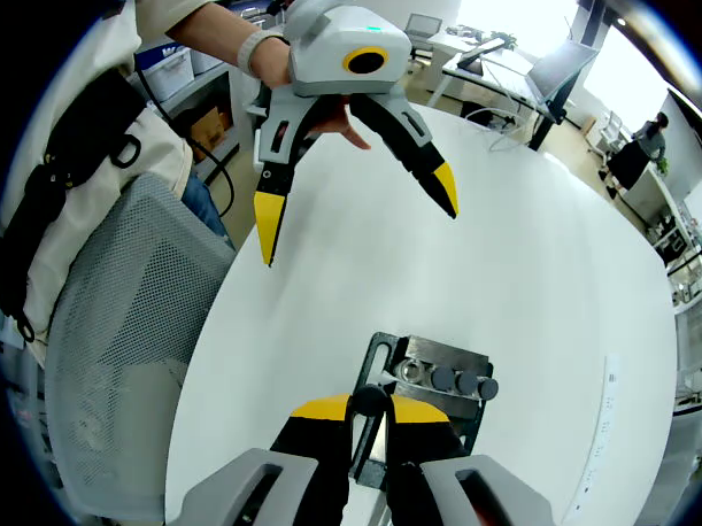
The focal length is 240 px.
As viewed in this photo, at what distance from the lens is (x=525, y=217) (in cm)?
31.6

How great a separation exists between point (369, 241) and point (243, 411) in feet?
0.779

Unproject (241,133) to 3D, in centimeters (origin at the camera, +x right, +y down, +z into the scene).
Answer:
(-50.2, -59.5, 91.7)

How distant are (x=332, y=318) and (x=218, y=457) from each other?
20.9 cm

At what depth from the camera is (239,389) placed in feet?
0.679

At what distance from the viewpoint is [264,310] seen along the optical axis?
0.246m

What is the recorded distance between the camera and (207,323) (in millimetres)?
238

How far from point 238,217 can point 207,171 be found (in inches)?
17.07

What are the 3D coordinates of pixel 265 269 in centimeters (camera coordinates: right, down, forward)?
(-9.8, 0.6, 26.8)

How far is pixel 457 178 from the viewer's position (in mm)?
345

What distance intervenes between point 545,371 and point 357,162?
0.396m

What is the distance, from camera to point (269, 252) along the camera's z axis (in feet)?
0.511

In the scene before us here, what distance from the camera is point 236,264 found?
271 mm

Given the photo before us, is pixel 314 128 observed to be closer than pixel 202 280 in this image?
Yes

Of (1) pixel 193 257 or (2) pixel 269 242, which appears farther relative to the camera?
(1) pixel 193 257

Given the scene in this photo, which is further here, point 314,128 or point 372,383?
point 372,383

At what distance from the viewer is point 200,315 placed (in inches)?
10.36

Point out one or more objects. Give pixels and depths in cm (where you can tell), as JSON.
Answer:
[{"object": "small dark stopper", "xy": [369, 394], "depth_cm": 11.2}, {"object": "mesh chair", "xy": [112, 332]}]
